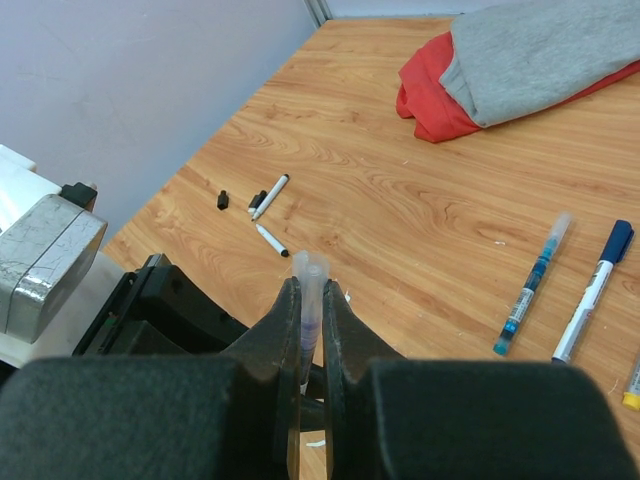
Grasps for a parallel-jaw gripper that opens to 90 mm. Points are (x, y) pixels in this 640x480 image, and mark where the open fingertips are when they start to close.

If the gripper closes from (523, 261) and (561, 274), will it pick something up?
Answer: Yes

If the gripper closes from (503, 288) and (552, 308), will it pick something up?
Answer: Yes

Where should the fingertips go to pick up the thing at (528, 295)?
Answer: [[515, 276], [554, 289]]

